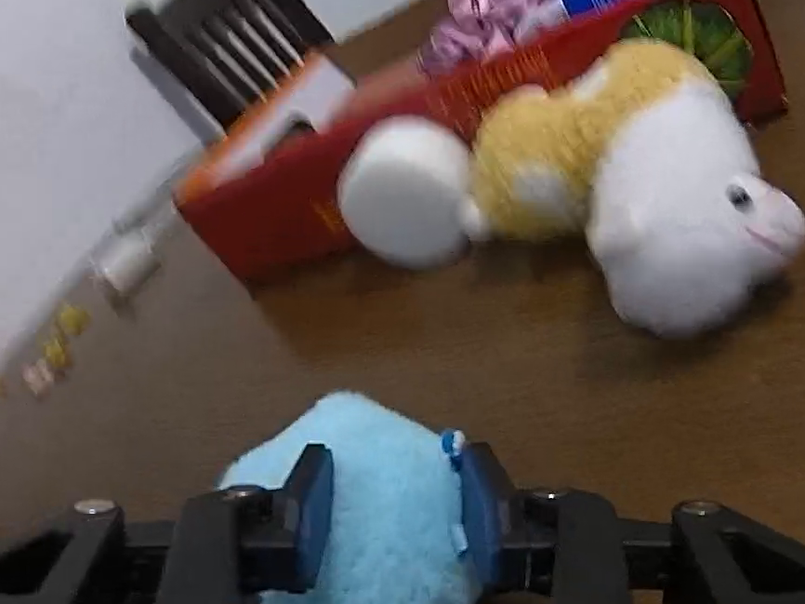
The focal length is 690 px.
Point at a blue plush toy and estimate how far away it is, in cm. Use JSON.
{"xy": [366, 448], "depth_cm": 14.5}
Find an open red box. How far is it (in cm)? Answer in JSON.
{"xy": [300, 206], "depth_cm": 35.3}
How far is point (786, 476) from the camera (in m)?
0.140
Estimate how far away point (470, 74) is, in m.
0.274
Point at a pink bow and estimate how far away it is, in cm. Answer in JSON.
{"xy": [487, 9], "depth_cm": 41.6}
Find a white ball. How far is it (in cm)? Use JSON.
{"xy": [403, 206], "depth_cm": 28.8}
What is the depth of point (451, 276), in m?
0.293
